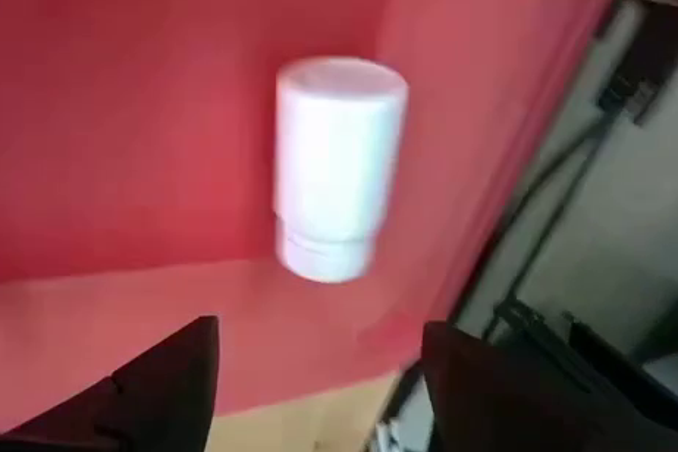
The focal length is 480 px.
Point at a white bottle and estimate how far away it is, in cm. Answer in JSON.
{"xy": [335, 168], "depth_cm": 15.2}
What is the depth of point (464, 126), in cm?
21.1
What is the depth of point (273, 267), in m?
0.215
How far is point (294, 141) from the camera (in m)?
0.152
